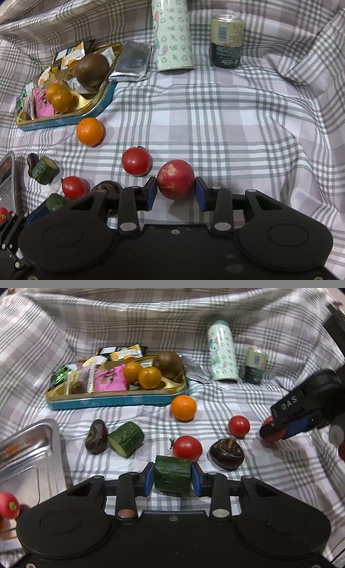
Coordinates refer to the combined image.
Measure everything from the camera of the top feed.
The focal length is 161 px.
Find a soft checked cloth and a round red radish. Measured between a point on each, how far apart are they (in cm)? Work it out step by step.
Soft checked cloth: at (237, 120), depth: about 20.4 cm
Round red radish: at (175, 179), depth: about 12.5 cm
Gap in the image plane: about 10.0 cm
Depth gap = 20.4 - 12.5 = 7.9 cm
Distance = sqrt(gap in the image plane^2 + depth gap^2) = sqrt(10.0^2 + 7.9^2) = 12.7 cm
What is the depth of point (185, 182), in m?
0.127
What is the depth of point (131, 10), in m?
0.251
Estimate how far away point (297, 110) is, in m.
0.175
